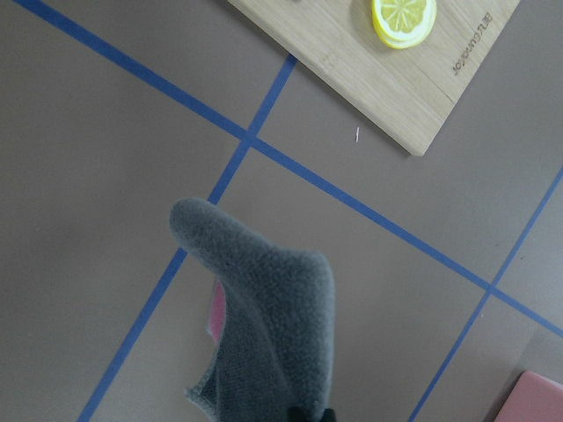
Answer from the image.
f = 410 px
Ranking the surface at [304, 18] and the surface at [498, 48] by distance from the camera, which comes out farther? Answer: The surface at [498, 48].
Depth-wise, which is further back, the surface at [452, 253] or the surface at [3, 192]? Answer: The surface at [452, 253].
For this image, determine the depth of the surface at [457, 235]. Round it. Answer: Roughly 49 cm.
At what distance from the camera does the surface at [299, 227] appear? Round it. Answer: Roughly 41 cm.
